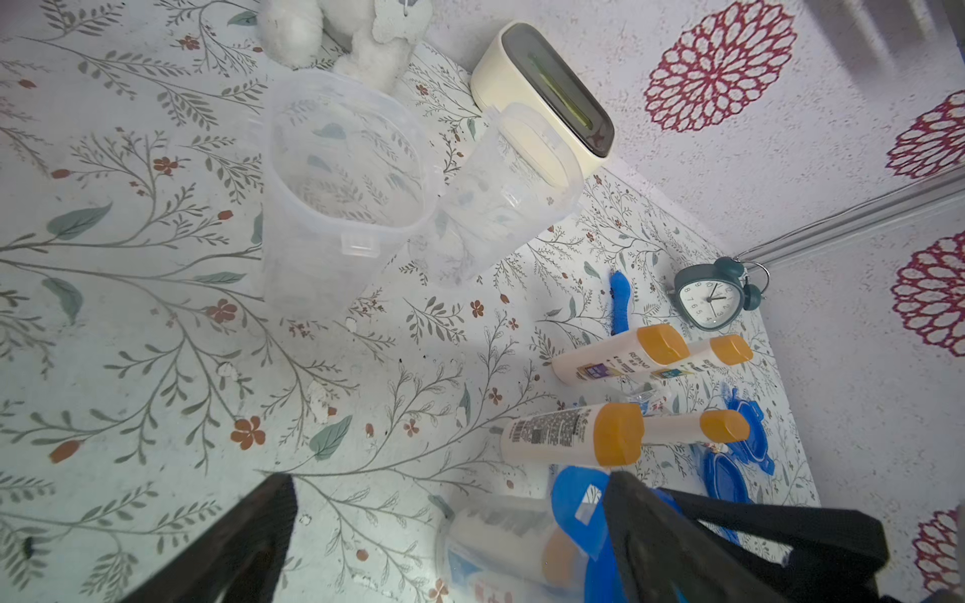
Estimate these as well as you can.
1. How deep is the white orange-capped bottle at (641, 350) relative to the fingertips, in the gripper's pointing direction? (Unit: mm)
176
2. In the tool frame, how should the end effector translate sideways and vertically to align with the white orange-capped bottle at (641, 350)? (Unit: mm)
right: 156 and down: 79
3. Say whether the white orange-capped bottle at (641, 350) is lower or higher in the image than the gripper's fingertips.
higher
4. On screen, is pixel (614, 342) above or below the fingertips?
above
